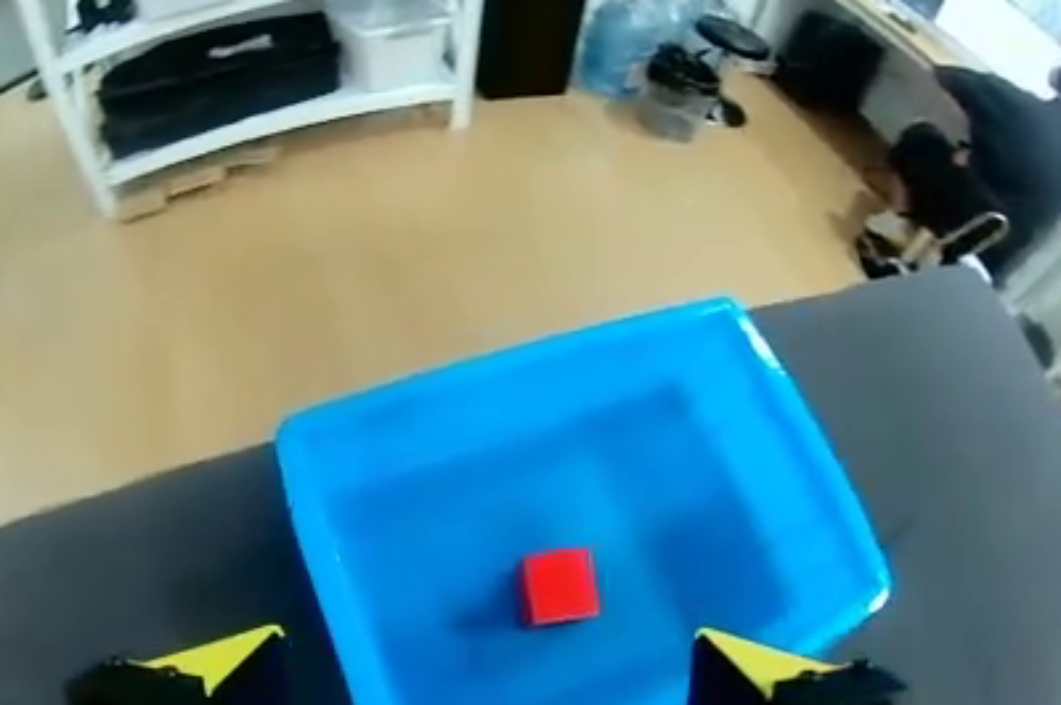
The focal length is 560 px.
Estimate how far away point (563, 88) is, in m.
1.651
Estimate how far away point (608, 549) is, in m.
0.265
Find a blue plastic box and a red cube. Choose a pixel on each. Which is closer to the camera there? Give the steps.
Blue plastic box: at (324, 584), depth ≈ 17.9 cm
Red cube: at (561, 589), depth ≈ 22.5 cm
Comparison: 17.9 < 22.5
Closer: blue plastic box
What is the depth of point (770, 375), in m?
0.241
